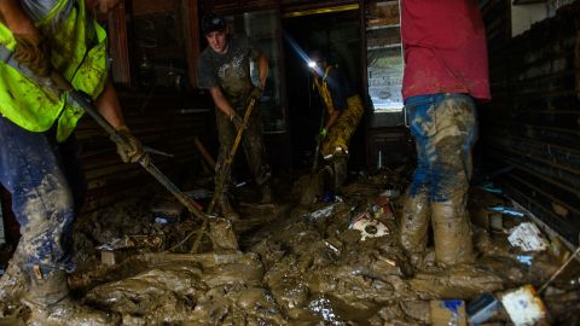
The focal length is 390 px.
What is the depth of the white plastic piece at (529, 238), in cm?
255.7
